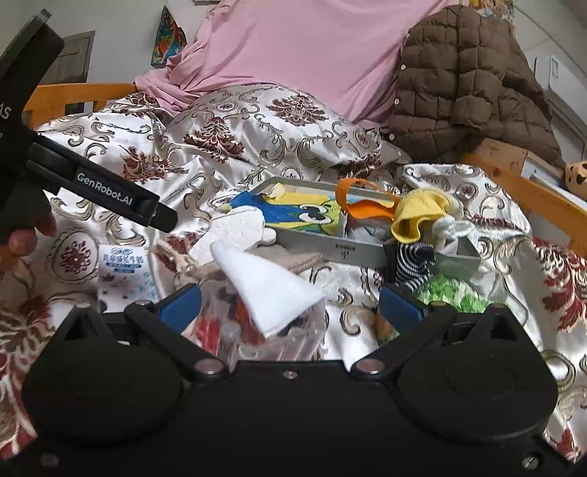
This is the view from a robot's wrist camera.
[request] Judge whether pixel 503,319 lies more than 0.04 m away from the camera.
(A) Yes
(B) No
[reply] (A) Yes
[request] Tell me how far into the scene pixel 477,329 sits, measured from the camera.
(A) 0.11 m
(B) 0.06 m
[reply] (B) 0.06 m
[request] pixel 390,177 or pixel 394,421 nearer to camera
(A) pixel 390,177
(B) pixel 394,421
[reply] (B) pixel 394,421
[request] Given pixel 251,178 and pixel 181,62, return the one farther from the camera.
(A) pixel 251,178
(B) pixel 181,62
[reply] (B) pixel 181,62
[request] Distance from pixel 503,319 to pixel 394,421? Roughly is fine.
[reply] 0.06 m
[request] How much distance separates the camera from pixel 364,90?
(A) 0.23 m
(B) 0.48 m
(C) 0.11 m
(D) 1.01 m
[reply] (D) 1.01 m
